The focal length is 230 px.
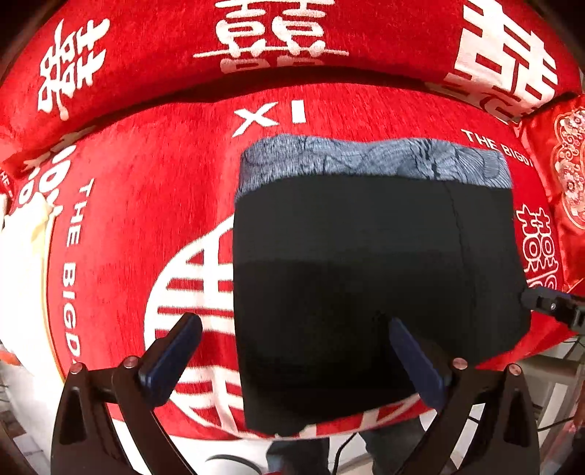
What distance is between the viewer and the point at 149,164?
23.5cm

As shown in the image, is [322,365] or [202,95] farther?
[202,95]

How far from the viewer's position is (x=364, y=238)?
0.418 feet

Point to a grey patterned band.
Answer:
(373, 163)

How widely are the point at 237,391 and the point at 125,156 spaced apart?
33.5 centimetres

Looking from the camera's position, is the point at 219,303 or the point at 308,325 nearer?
the point at 308,325

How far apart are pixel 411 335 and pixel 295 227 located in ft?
0.276

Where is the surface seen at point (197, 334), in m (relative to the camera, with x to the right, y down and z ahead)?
(-0.050, 0.045, 0.105)

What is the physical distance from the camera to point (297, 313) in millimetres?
123

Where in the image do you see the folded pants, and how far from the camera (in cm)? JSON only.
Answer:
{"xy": [366, 285], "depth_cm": 12.3}

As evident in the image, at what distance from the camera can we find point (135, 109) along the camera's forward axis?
0.819ft

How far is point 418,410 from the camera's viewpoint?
0.191 meters

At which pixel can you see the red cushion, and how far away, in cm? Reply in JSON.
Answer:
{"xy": [146, 190], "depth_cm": 22.6}

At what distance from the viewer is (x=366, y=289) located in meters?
0.122

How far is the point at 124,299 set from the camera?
192mm

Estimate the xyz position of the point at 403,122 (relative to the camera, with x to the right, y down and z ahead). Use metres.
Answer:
(0.149, -0.171, 0.247)

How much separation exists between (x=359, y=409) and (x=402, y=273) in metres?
0.092

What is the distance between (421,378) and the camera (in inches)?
2.75

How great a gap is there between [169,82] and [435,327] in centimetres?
40.1

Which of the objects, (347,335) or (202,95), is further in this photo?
(202,95)
